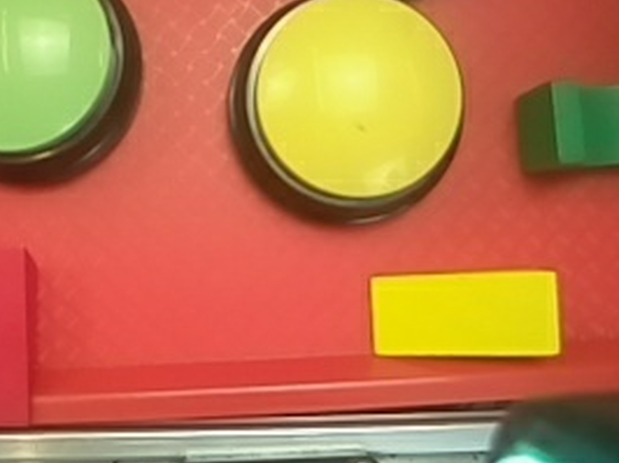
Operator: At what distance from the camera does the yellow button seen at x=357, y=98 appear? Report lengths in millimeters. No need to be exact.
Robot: approx. 269 mm
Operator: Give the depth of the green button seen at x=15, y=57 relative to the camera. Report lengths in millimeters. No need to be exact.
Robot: approx. 256 mm
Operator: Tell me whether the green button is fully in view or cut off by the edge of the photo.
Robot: The green button is cut off by the edge of the photo.
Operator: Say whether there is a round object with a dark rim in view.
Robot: Yes, there is a round object with a dark rim in view.
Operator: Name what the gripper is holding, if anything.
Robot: Nothing that can be seen.
